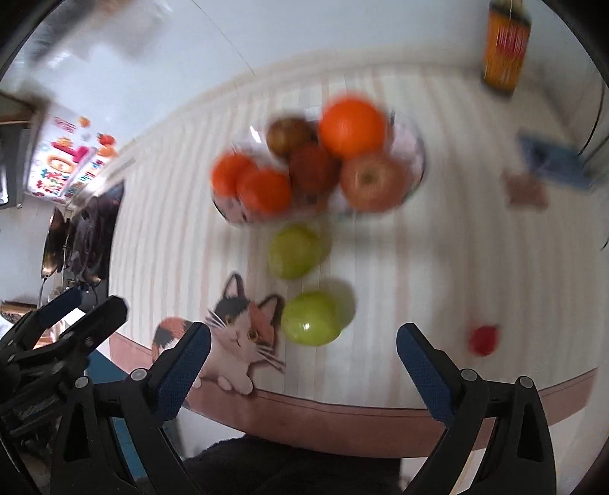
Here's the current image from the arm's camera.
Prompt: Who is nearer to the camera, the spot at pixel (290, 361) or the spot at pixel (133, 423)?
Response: spot at pixel (133, 423)

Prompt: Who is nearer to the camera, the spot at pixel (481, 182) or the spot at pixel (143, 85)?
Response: spot at pixel (481, 182)

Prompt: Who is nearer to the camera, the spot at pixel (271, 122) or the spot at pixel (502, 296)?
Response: spot at pixel (502, 296)

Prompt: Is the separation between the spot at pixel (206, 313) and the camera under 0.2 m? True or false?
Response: false

